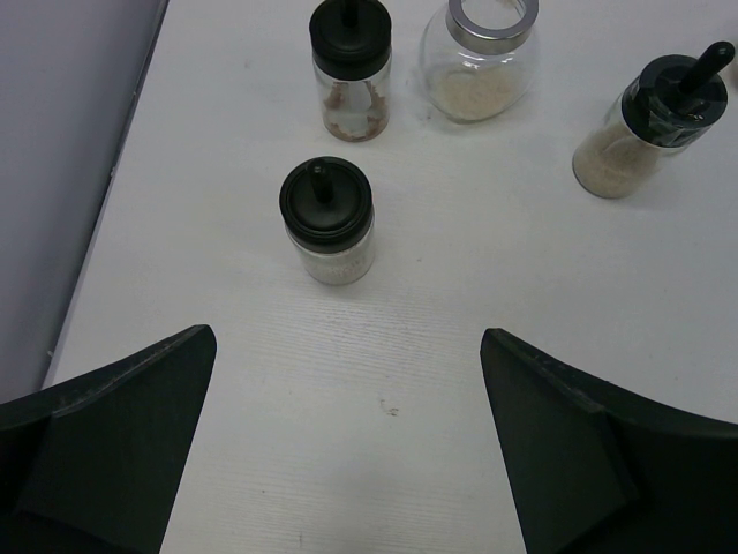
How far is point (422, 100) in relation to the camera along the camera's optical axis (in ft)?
1.428

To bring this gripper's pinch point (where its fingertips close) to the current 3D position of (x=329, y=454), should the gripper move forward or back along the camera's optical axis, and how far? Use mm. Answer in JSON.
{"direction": "forward", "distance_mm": 205}

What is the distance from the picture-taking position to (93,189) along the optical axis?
1.460 feet

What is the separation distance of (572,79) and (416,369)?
0.323 m

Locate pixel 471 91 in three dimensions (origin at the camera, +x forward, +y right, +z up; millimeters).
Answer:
(382, 91, 164)

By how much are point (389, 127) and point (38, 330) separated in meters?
0.371

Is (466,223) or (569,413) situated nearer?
(569,413)

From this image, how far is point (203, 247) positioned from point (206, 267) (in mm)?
19

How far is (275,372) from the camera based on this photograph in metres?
0.372

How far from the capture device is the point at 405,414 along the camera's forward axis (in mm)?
360

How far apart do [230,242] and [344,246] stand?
14.6cm

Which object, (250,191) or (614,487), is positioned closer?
(614,487)

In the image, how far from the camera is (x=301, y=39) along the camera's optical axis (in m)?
0.457

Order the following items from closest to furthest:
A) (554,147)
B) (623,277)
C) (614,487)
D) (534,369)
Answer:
1. (614,487)
2. (534,369)
3. (623,277)
4. (554,147)

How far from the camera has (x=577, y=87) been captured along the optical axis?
435 millimetres

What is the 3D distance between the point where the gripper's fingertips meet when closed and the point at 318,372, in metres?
0.230

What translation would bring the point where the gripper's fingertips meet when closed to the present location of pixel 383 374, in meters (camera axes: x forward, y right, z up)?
(0.220, 0.021, -0.056)

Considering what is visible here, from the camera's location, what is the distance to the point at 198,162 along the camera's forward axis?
424mm

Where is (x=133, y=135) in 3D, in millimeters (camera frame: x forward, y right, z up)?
(434, -224, 145)

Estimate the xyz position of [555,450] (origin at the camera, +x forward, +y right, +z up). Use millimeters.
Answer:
(93, 40, -34)

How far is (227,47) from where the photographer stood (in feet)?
1.499

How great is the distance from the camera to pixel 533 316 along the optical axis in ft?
1.240

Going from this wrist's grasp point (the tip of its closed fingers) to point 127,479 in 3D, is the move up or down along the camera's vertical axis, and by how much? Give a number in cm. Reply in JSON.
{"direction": "down", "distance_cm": 2.5}

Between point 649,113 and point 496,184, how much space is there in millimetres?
131

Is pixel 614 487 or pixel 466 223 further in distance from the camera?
pixel 466 223

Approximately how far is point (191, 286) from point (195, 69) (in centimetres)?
22.7

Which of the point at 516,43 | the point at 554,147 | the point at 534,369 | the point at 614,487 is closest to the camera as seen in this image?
the point at 614,487
